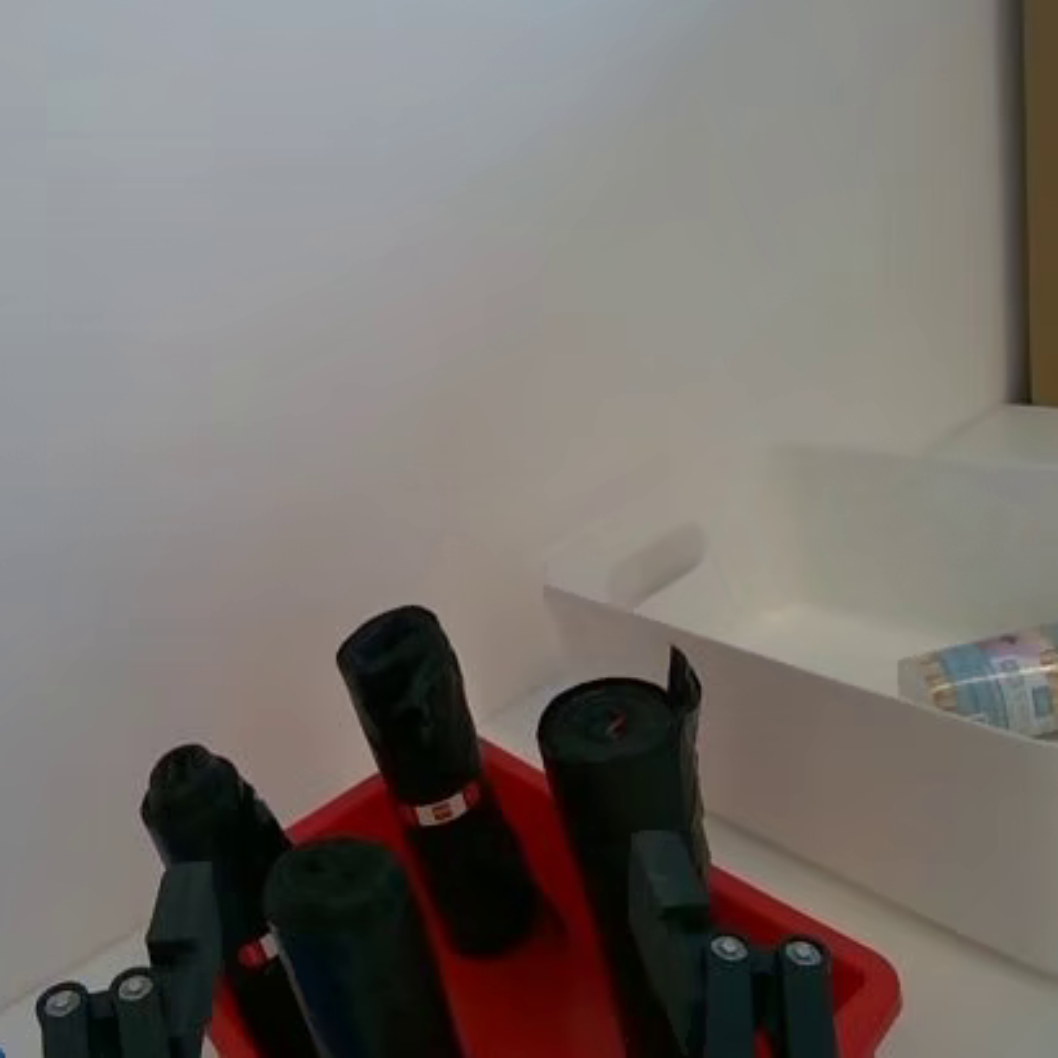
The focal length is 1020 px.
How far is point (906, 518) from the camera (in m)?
0.542
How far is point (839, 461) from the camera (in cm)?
56.2
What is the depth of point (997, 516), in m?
0.499
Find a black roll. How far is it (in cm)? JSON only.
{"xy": [397, 663], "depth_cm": 39.0}
